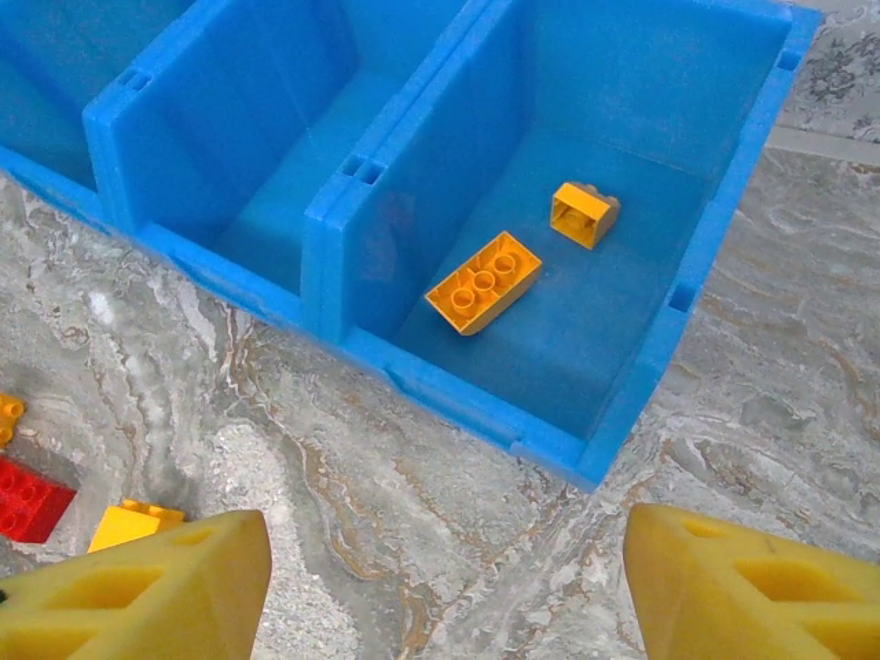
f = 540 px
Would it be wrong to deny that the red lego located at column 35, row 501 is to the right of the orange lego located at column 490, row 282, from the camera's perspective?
No

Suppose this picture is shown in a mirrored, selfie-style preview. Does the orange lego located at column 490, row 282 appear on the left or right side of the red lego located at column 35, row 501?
Left

